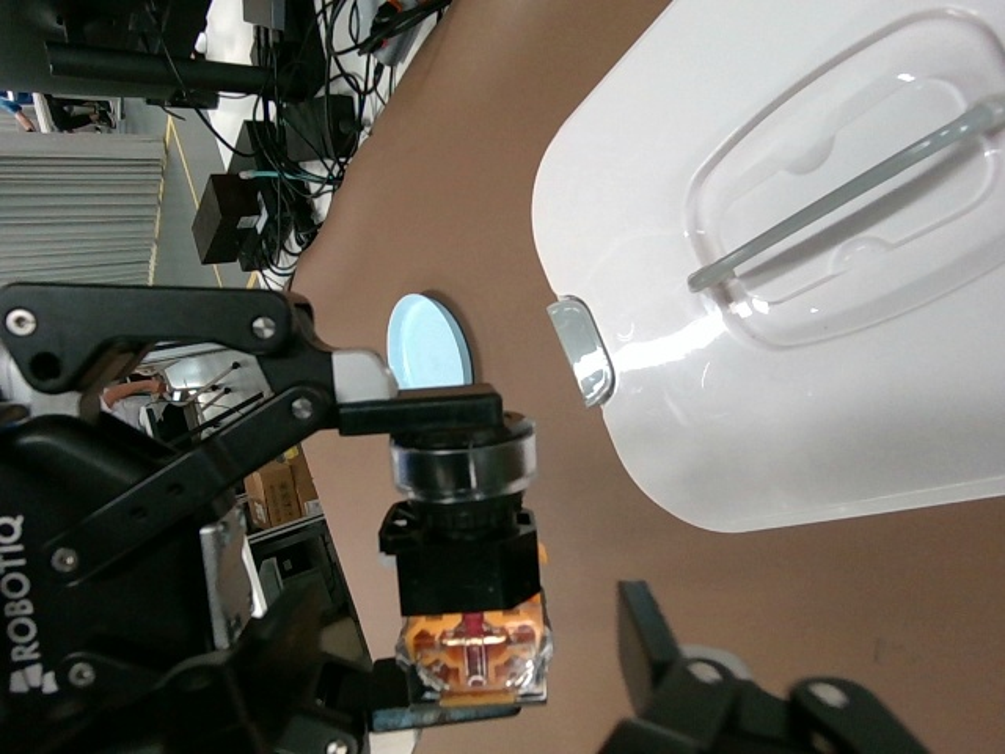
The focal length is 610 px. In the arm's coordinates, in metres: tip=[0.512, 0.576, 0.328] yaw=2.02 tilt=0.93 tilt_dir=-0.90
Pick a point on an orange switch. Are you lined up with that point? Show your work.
Orange switch: at (465, 542)
Where the gripper would land if lowered straight down: (466, 600)
Offset right in the image ≈ 0.002 m
Offset up in the image ≈ 0.018 m
Image right, in the arm's axes = (cos(yaw), sin(yaw)) = (cos(2.02), sin(2.02)) = (-0.434, 0.901)
Image up, in the arm's axes = (-sin(yaw), cos(yaw)) = (-0.901, -0.434)
Move = offset right * image right + offset up * image up = 0.002 * (-0.434, 0.901) + 0.018 * (-0.901, -0.434) = (-0.017, -0.006) m
Target = tip + move = (0.512, 0.576) + (-0.017, -0.006) = (0.495, 0.570) m
Length of the move = sqrt((-0.017)^2 + (-0.006)^2) = 0.018 m
Lined up (within 0.02 m)? 0.018 < 0.02, so yes
